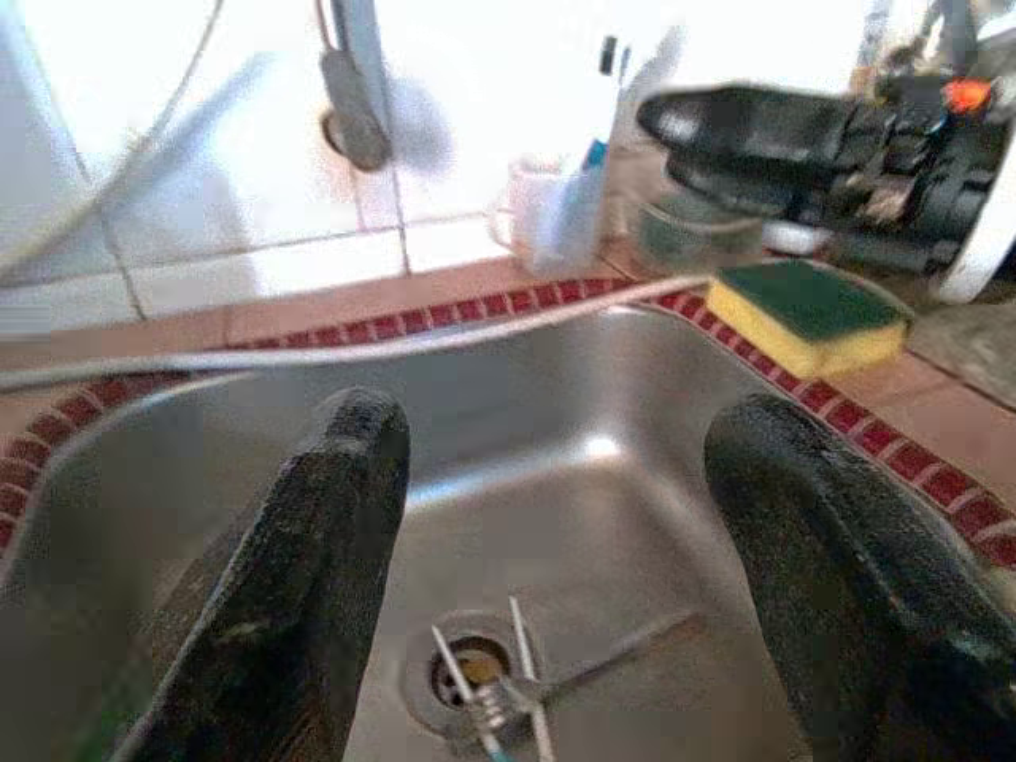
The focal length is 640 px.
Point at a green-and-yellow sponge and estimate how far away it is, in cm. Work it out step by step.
Pixel: (810, 311)
Edge pixels: (717, 276), (894, 358)
Size in pixels = √((894 − 717)² + (358 − 276)²) = 195 px
True size ≈ 11.2 cm
Depth = focal length × true size ÷ size in pixels = 640 × 11.2 ÷ 195 = 36.8 cm
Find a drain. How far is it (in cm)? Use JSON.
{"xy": [470, 669], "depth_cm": 39.2}
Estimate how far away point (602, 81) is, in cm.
39.2
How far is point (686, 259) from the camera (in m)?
0.44
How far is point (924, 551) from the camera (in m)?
0.06
